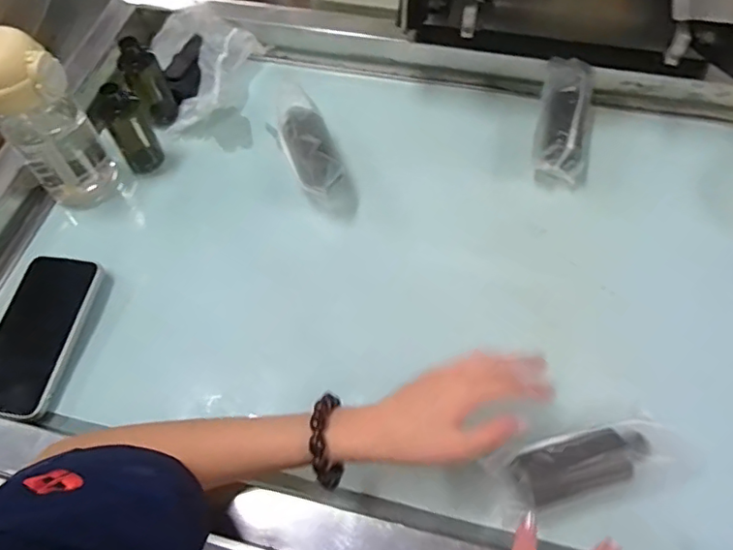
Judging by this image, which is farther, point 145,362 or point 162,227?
point 162,227

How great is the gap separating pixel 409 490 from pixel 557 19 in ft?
1.54

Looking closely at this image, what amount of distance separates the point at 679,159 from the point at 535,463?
0.40 meters

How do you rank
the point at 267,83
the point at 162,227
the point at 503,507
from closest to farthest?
the point at 503,507 → the point at 162,227 → the point at 267,83

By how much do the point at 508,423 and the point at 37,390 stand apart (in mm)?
400

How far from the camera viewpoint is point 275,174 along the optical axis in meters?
0.63

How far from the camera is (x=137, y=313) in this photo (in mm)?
561

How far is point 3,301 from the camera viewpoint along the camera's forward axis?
541mm

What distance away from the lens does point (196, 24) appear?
68.6 cm

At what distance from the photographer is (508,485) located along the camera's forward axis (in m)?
0.43

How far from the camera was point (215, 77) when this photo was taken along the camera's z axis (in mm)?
642

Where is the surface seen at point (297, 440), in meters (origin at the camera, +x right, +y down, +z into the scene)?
(-0.048, 0.116, 0.391)

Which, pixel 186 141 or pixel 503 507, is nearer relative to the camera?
pixel 503 507

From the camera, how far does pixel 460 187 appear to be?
0.61m

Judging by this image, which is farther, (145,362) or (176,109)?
(176,109)

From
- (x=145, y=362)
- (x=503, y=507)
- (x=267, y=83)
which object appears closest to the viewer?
(x=503, y=507)

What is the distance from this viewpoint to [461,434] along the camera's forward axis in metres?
0.38

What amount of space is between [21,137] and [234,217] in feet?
0.71

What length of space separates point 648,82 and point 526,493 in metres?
0.48

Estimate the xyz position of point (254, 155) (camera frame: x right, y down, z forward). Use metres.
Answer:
(-0.131, -0.139, 0.647)

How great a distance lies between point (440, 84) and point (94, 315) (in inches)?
18.55

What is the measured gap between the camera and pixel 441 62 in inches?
27.65

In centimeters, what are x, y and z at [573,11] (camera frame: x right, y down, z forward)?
(20.6, -26.3, 56.1)
